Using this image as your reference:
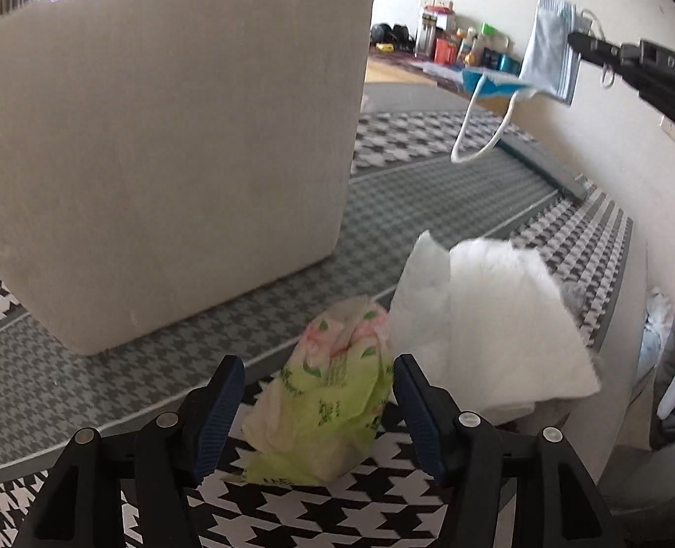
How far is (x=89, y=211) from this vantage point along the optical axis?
0.072 meters

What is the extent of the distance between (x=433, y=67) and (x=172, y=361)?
42.82 inches

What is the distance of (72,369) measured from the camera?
10.4 cm

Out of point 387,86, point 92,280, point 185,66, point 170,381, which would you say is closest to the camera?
point 185,66

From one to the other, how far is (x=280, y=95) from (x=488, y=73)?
0.403 feet

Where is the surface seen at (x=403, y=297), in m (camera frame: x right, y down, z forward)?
(0.034, 0.012, 0.152)

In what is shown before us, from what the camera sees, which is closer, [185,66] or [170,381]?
[185,66]

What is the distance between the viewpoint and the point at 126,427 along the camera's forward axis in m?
0.095

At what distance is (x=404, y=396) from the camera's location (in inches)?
3.82

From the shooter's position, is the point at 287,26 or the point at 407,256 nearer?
the point at 287,26

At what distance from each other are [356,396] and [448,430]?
3.2 cm

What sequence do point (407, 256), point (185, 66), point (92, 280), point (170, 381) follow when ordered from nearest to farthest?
1. point (185, 66)
2. point (92, 280)
3. point (170, 381)
4. point (407, 256)

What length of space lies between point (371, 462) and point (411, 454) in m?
0.018

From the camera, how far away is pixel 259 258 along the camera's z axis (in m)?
0.139

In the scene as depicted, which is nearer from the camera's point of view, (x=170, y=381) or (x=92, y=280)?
(x=92, y=280)

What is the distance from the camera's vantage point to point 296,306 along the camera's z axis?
15.0 cm

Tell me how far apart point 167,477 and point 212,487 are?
0.057 m

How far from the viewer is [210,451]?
0.068 m

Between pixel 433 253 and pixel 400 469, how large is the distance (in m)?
0.112

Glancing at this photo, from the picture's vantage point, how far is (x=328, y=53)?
0.084 m

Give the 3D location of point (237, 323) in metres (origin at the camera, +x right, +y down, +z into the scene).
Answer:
(-0.048, 0.024, 0.139)

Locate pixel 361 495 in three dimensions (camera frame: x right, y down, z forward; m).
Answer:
(0.011, 0.085, 0.094)

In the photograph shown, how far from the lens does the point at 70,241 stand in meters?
0.073
